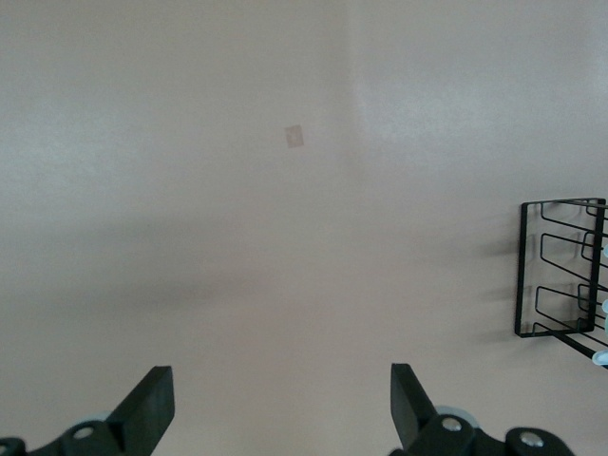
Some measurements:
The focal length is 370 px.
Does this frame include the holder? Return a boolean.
true
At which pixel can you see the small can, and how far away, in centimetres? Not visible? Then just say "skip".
skip
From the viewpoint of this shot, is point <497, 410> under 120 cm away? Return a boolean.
true
